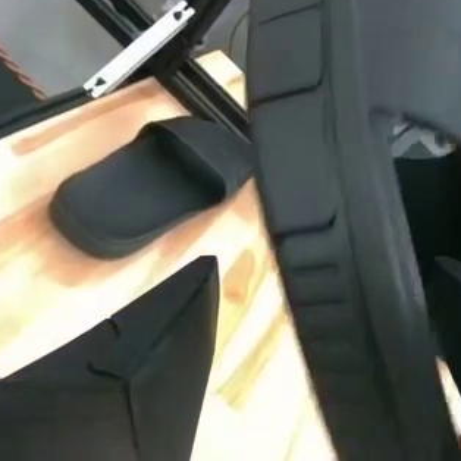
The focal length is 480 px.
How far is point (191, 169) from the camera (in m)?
0.496
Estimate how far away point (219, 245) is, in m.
0.521
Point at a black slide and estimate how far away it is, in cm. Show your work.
Position in the image: (173, 173)
Edges: (128, 144), (174, 225)
Size in the image = √((174 − 128)² + (225 − 144)²) = 93 px
Real size ≈ 9.5 cm
Depth = focal length × real size ÷ size in the image = 480 × 9.5 ÷ 93 = 49.0 cm
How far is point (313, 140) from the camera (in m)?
0.083
